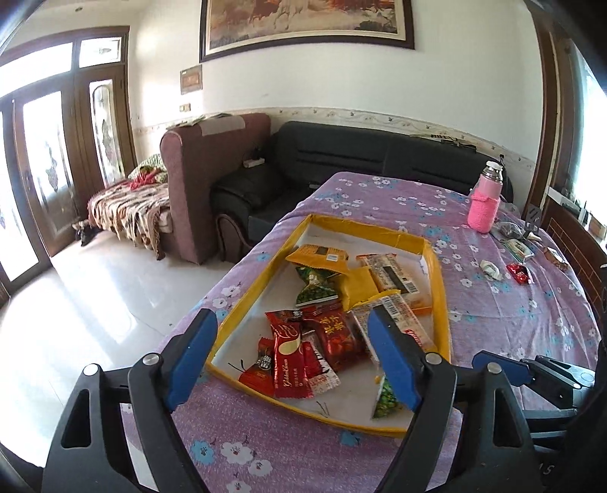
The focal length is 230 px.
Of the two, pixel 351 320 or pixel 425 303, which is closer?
pixel 351 320

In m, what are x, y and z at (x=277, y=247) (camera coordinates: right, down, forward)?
(-0.024, -0.003, 0.393)

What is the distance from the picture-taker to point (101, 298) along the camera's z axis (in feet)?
4.09

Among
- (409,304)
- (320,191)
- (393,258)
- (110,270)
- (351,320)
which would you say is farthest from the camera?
(110,270)

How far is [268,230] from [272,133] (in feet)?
3.35

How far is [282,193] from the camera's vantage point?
157.7 cm

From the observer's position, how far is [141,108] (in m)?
2.15

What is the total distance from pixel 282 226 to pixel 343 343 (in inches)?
11.10

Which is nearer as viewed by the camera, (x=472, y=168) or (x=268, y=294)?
(x=268, y=294)

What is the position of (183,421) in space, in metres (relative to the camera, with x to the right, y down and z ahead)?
(-0.102, 0.161, 0.156)

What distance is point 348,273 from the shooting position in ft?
0.95

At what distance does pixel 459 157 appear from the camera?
1.24 meters

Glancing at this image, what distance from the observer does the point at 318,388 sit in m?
0.19

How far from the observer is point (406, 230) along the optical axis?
1.436ft

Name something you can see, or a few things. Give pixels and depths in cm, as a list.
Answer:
- pink bottle (486, 205): 42.9 cm
- green packet (385, 396): 16.5 cm
- yellow-rimmed tray (440, 292): 26.3 cm

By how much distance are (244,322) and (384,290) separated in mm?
183

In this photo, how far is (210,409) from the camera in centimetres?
17.3

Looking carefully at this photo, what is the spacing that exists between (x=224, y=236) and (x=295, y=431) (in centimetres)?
143.5
